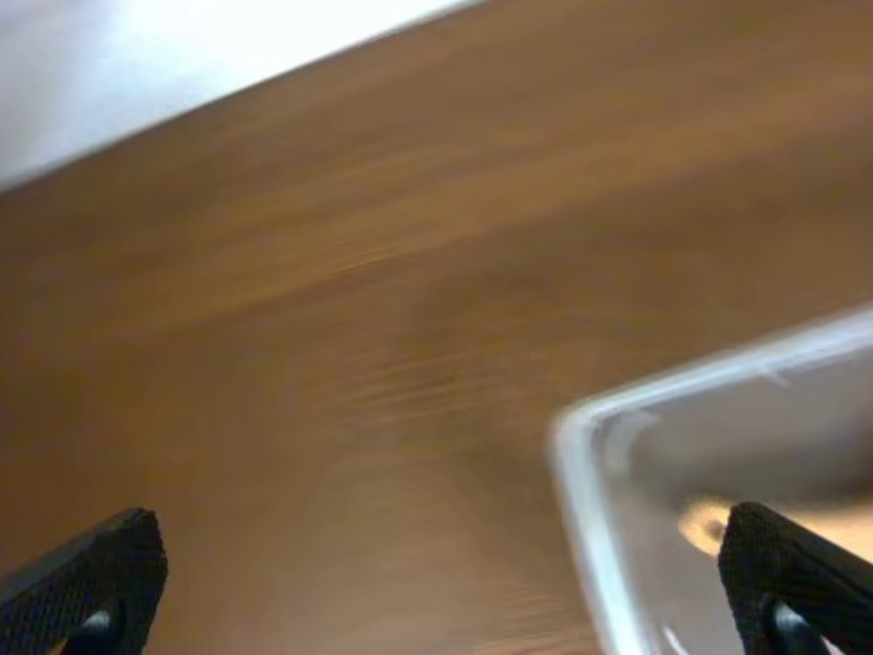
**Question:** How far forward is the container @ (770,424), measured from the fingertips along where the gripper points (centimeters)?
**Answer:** 19.9

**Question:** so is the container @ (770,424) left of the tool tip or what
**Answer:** No

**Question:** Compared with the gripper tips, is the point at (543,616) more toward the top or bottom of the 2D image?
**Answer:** Bottom

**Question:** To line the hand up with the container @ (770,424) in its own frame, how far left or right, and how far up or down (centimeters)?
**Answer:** right by 17.9, down by 11.9

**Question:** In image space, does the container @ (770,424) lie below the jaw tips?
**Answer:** No

